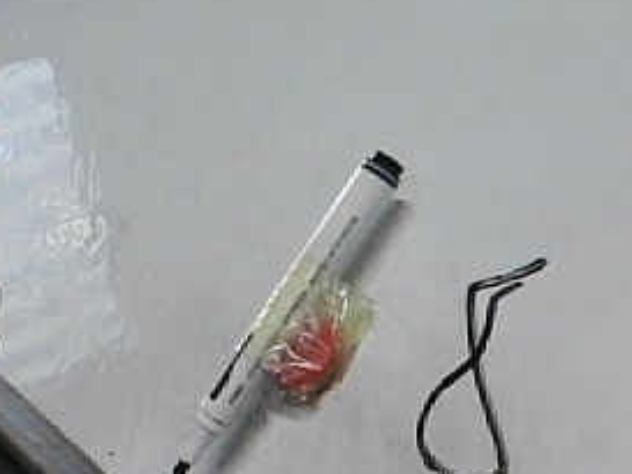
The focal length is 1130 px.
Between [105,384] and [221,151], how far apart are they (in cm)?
11.7

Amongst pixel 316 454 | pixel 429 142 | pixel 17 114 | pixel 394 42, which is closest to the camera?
pixel 316 454

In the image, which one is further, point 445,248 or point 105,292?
point 105,292

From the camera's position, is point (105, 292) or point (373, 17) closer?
point (373, 17)

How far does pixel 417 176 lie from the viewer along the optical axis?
1.397 feet

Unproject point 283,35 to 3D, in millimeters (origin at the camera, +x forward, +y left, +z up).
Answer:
(524, 14, 91)

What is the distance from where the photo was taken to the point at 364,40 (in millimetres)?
484

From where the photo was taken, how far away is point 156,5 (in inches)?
24.33

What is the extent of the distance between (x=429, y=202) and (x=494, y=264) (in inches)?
1.77

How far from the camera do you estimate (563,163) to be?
15.00 inches

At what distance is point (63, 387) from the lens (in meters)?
0.517

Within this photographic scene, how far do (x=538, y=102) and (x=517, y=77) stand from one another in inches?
0.68

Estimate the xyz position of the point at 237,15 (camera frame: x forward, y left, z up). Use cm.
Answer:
(56.0, 3.8, 10.6)

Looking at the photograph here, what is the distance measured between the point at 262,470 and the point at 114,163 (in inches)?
8.90

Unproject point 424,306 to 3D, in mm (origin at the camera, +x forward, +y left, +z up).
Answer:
(392, -38, -24)

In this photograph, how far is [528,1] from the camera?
42.6 centimetres

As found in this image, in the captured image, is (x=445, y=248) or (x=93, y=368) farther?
(x=93, y=368)

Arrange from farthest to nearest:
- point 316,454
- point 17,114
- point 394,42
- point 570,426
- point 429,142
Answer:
point 17,114 → point 394,42 → point 429,142 → point 316,454 → point 570,426

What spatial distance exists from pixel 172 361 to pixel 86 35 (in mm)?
258

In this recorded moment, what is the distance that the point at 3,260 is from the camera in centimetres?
61.1

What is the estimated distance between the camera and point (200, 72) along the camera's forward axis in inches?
22.06

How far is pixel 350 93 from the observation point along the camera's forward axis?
1.557ft

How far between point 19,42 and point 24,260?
17.6 cm
